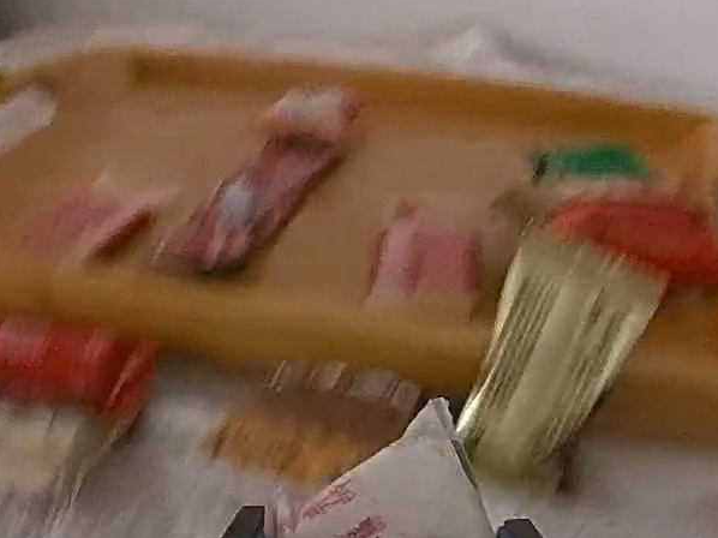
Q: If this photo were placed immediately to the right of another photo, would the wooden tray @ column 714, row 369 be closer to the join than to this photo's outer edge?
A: No
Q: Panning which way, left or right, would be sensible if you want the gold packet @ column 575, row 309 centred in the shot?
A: Right
